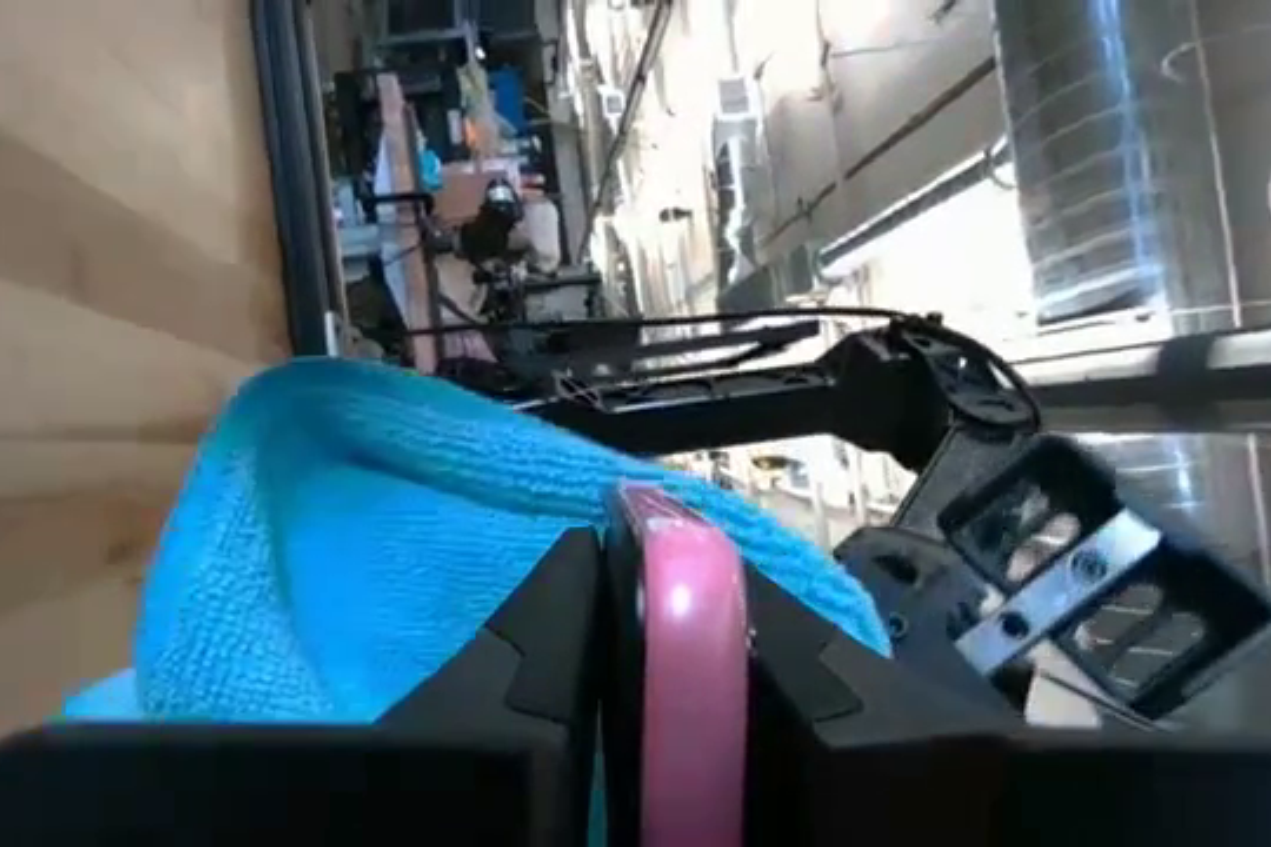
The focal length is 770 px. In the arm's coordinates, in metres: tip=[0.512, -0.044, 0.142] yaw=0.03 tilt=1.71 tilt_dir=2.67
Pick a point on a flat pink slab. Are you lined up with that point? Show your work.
Flat pink slab: pixel (688, 671)
Spot straight below the gripper: left of the picture
Offset right in the picture ≈ 0.031 m
Offset up in the picture ≈ -0.033 m
Picture right, in the arm's axes = (cos(yaw), sin(yaw)) = (cos(0.03), sin(0.03)) = (1.000, 0.030)
Picture up, in the arm's axes = (-sin(yaw), cos(yaw)) = (-0.030, 1.000)
Move = offset right × picture right + offset up × picture up = 0.031 × (1.000, 0.030) + (-0.033) × (-0.030, 1.000) = (0.032, -0.032) m
New position = tip + move = (0.512, -0.044) + (0.032, -0.032) = (0.544, -0.076) m
Distance to move = √(0.032² + (-0.032)²) = 0.045 m
Lined up (within 0.02 m)? 0.045 ≥ 0.02, so no
